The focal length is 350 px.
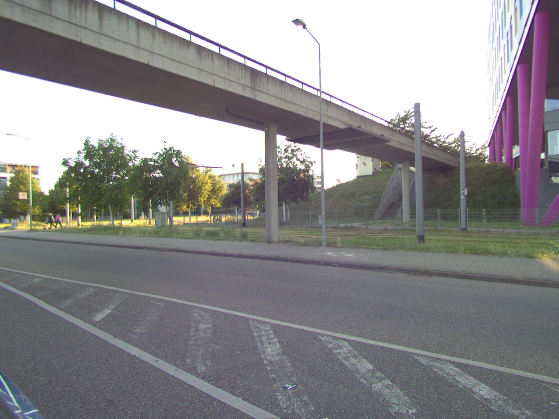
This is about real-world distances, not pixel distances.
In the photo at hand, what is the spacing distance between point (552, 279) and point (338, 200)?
117 ft

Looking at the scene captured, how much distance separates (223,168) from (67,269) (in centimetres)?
2368

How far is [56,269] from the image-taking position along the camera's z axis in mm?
9810

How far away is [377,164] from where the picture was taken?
47.3m

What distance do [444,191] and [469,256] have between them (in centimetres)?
2732

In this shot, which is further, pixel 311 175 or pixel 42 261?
pixel 311 175

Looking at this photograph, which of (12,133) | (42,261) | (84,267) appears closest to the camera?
(84,267)

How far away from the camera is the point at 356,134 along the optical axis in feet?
68.1

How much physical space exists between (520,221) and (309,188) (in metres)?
17.5

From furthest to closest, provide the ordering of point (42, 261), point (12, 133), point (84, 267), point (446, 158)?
point (446, 158) > point (12, 133) > point (42, 261) > point (84, 267)

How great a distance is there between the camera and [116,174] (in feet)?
92.4

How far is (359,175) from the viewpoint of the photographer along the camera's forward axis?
47.2m

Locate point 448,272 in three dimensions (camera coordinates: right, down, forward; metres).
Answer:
(4.16, 1.50, 8.58)

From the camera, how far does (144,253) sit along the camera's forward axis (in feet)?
47.1

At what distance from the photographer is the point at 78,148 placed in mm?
26953

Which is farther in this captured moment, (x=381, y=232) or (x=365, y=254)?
(x=381, y=232)

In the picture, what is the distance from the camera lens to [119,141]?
95.1 ft

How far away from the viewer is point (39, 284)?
7.47 metres

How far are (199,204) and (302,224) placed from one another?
83.5ft

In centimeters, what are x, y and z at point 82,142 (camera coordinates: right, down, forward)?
(-1616, -535, 2856)

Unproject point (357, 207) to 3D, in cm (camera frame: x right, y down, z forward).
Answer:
(899, -25, 3986)

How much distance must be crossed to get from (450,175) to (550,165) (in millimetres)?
10814

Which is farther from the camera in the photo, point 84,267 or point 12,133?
point 12,133
